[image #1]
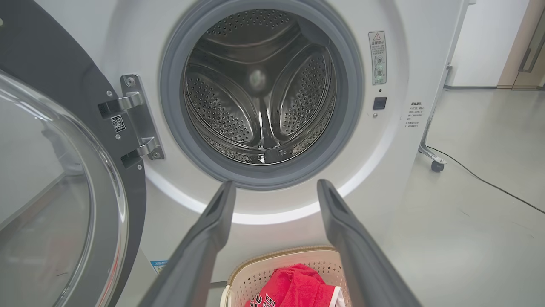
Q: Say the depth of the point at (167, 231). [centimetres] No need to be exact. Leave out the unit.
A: 41
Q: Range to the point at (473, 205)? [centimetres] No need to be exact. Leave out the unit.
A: 77
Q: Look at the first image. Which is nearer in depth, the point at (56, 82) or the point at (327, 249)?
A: point at (56, 82)
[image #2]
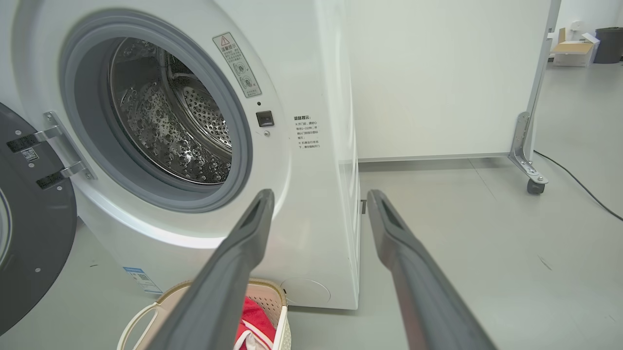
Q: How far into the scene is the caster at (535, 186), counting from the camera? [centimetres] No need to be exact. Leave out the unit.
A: 73
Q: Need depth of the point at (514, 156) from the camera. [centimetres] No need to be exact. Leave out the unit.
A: 83
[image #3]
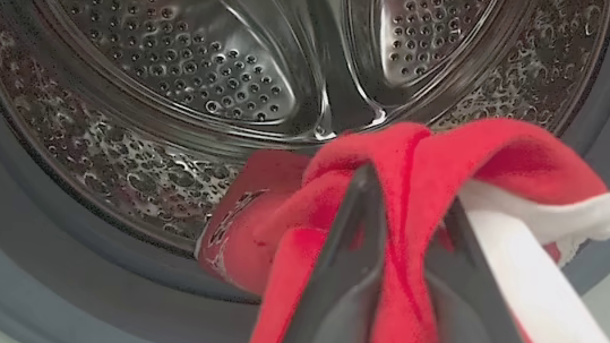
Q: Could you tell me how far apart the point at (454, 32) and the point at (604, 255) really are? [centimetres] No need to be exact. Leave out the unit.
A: 33
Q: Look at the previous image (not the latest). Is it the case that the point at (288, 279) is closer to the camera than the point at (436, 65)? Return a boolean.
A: true
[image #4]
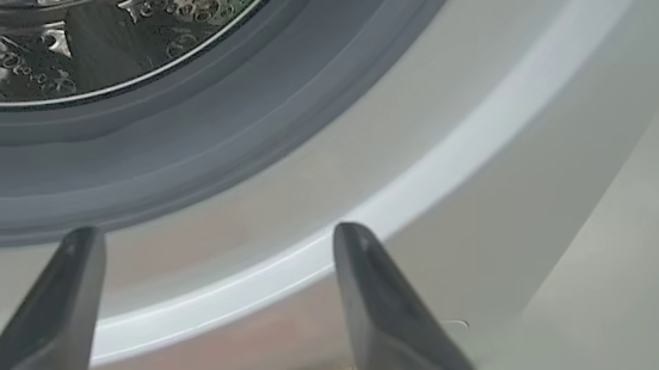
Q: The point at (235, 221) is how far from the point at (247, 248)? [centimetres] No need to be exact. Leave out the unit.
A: 2
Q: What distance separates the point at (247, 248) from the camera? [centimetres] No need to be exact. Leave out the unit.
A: 27
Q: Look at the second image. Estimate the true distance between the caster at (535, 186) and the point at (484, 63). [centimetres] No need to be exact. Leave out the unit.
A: 42
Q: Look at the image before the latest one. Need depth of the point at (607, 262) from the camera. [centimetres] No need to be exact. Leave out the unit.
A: 24
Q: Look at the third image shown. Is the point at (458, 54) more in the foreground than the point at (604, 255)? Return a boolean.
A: false
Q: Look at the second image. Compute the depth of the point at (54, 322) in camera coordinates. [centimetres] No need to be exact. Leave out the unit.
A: 64
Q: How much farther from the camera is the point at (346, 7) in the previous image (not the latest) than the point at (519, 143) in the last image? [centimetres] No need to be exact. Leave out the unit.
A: 21
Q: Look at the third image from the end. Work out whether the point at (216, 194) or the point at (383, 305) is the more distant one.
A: point at (383, 305)
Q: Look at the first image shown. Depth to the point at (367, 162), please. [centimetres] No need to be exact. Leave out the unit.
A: 38
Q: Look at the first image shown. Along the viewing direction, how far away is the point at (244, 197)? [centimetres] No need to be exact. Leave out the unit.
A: 40
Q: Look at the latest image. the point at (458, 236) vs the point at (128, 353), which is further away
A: point at (458, 236)
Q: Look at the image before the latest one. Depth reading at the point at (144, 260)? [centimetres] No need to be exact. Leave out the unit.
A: 28
